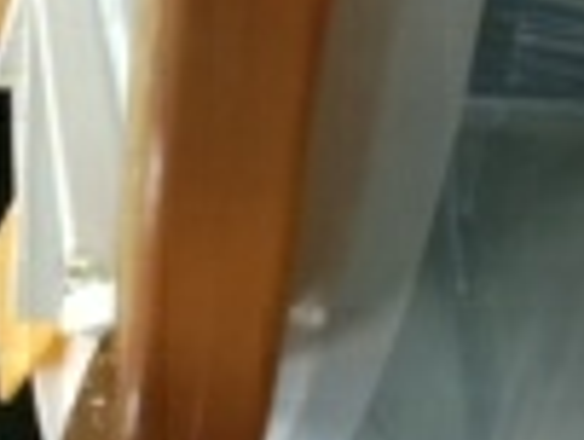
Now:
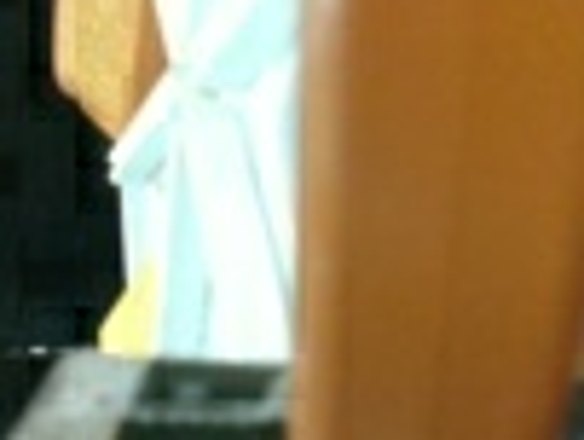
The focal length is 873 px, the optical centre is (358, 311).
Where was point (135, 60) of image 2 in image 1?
out of view
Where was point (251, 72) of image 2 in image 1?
out of view
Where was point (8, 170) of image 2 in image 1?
out of view
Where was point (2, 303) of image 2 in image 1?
out of view
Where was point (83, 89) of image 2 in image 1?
out of view
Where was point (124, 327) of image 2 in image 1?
[8, 236]
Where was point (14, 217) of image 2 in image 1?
out of view
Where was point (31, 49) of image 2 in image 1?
out of view
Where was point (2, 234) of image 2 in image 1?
out of view
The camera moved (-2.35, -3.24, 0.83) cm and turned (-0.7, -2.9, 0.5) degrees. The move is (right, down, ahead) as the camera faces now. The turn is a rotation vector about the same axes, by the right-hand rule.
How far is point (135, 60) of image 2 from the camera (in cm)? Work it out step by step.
Same point in image 1: out of view, so can't triangulate
Estimated depth ≈ 26.6 cm
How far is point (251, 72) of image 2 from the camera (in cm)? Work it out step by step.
Same point in image 1: out of view, so can't triangulate
Estimated depth ≈ 17.3 cm
